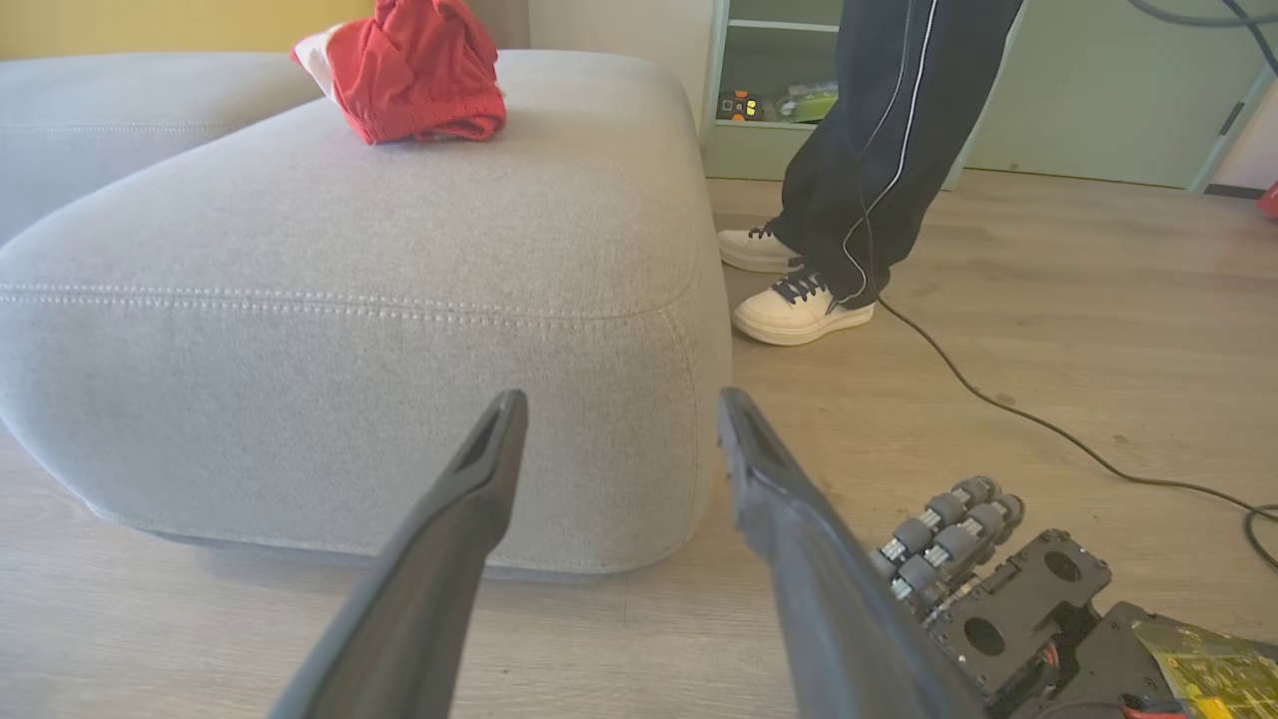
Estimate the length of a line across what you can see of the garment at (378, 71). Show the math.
Physical size ~ 13.7 cm
Endpoints: (311, 74), (493, 67)
Apparent size = sqrt((493 - 311)**2 + (74 - 67)**2) = 182 px
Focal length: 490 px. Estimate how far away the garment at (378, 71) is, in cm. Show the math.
Distance = focal length * physical size / apparent size = 490 * 13.7 / 182 = 36.9 cm
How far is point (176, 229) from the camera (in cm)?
31.5
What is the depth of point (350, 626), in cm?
5.8
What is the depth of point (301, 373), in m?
0.29
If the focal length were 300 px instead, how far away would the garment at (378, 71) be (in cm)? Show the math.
Distance = focal length * physical size / apparent size = 300 * 13.7 / 182 = 22.6 cm
